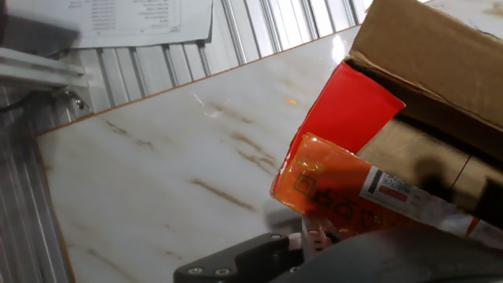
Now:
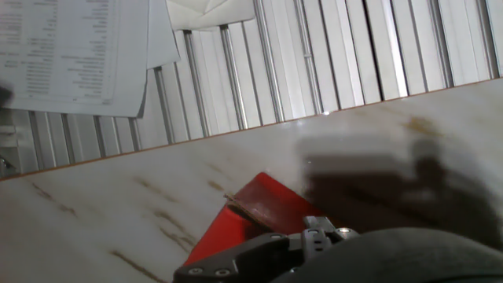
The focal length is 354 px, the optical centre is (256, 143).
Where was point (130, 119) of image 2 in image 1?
[198, 45]
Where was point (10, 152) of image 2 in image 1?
[83, 91]
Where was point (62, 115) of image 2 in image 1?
[130, 49]
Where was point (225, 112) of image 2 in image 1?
[296, 25]
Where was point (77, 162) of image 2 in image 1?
[148, 95]
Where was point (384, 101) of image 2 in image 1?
out of view
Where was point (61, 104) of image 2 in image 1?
[129, 37]
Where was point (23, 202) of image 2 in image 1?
[98, 140]
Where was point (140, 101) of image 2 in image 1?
[208, 24]
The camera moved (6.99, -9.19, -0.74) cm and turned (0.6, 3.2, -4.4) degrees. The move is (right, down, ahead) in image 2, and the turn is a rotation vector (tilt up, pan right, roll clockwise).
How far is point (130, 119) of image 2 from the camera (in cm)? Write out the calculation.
Match in image 1: (198, 45)
Lens distortion: small
With the camera's turn undone = (198, 45) rotated by (-0.6, -3.2, 4.4) degrees = (185, 43)
Shift in y = 43 − 119 = -76 px
Pixels from centre = 43 − 143 = -100 px
Depth = (focal length × move down − pixels from centre × move ahead) / shift = (354 × (-9.19) − (-100) × (-0.74)) / (-76) = (-3253.26 − 74) / (-76) = -3327.26 / (-76) = 43.8 cm
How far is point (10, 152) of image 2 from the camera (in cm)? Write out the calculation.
Match in image 1: (83, 91)
Lens distortion: small
With the camera's turn undone = (83, 91) rotated by (-0.6, -3.2, 4.4) degrees = (63, 79)
Shift in y = 79 − 152 = -73 px
Pixels from centre = 79 − 143 = -64 px
Depth = (focal length × move down − pixels from centre × move ahead) / shift = (354 × (-9.19) − (-64) × (-0.74)) / (-73) = (-3253.26 − 47.36) / (-73) = -3300.62 / (-73) = 45.2 cm
